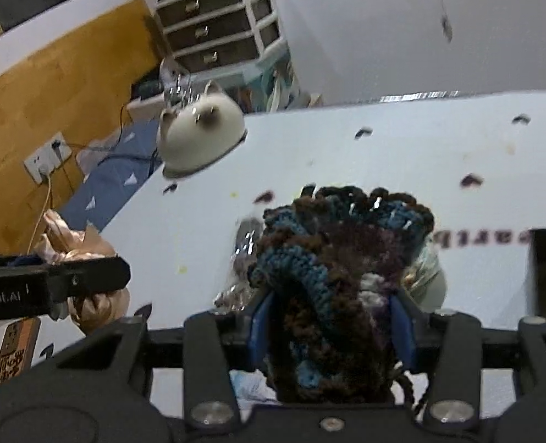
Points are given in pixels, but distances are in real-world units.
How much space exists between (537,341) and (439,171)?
46.3 cm

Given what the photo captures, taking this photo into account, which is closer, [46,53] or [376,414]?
[376,414]

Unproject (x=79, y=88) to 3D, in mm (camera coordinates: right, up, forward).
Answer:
(-671, 432, 1228)

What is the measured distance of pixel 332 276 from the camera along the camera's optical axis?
122 mm

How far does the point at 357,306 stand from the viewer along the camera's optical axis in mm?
117

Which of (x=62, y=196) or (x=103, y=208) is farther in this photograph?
(x=62, y=196)

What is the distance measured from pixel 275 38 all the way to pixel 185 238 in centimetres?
94.2

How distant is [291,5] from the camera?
1.237 metres

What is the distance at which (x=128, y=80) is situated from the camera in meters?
1.407

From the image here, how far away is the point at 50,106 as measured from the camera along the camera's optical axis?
1136 millimetres

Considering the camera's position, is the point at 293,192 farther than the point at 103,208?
No

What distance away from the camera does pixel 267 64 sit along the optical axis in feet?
4.049

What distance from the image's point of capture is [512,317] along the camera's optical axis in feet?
1.024

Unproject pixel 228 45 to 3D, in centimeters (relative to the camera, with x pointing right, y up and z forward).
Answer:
(-15.1, 53.9, 118.5)

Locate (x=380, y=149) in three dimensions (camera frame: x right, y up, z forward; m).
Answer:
(0.160, 0.107, 0.591)

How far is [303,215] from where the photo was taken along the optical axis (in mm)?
143

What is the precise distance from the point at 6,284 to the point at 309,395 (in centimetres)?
11.8

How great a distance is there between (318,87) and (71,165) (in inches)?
35.41

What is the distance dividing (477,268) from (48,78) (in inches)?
51.16

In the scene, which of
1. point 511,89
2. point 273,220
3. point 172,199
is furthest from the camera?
point 511,89

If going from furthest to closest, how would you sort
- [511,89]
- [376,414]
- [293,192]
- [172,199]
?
[511,89], [172,199], [293,192], [376,414]

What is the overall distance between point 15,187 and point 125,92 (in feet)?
1.841

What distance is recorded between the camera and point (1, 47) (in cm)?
95.8
